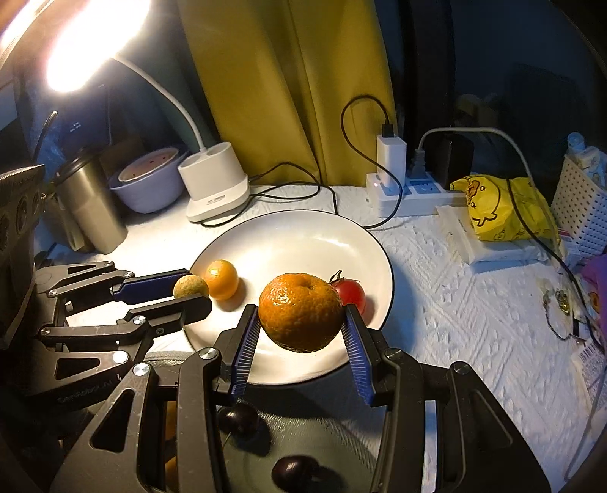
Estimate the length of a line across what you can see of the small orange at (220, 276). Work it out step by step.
Real span ≈ 3.7 cm
Endpoints: (214, 260), (229, 299)
Span in the image = √((229 − 214)² + (299 − 260)²) = 42 px
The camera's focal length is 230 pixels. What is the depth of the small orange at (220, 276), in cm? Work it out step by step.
Depth = focal length × real span ÷ span in the image = 230 × 3.7 ÷ 42 = 20.3 cm
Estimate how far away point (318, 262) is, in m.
0.222
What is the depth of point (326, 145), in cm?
29.7
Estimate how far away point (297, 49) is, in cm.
20.4
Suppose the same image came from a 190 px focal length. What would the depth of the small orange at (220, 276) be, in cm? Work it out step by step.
Depth = focal length × real span ÷ span in the image = 190 × 3.7 ÷ 42 = 16.7 cm
